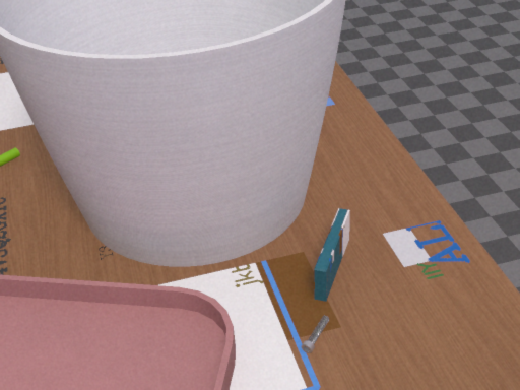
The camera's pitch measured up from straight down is 53 degrees.
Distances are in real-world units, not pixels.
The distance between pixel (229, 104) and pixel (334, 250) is 0.105 m.
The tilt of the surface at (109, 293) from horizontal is 90 degrees.
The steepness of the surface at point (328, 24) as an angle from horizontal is 83 degrees.
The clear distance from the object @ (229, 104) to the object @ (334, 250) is 0.026 m.
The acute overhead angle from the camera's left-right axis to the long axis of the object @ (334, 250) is 71 degrees.
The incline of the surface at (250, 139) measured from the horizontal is 80 degrees.
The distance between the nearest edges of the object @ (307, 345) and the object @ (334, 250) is 0.014 m.
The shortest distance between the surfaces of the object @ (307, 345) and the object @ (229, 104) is 0.067 m.
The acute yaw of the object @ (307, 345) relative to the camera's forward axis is 31 degrees.
